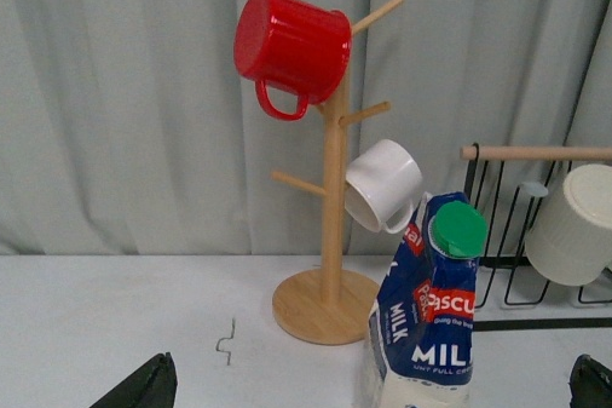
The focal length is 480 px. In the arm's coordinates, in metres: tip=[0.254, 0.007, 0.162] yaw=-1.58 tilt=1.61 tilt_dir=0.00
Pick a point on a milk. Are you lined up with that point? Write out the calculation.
Milk: pixel (420, 340)
Going straight down, the gripper lands: below the picture
Gap right in the picture ≈ 0.055 m
Gap up in the picture ≈ 0.152 m
Picture right, in the arm's axes = (cos(yaw), sin(yaw)) = (cos(-1.58), sin(-1.58)) = (-0.009, -1.000)
Picture up, in the arm's axes = (-sin(yaw), cos(yaw)) = (1.000, -0.009)
Move = gap right × picture right + gap up × picture up = 0.055 × (-0.009, -1.000) + 0.152 × (1.000, -0.009) = (0.152, -0.056) m
New position = tip + move = (0.254, 0.007) + (0.152, -0.056) = (0.406, -0.049) m
Length of the move = √(0.152² + (-0.056)²) = 0.162 m
Lined up (within 0.02 m)? 0.162 ≥ 0.02, so no
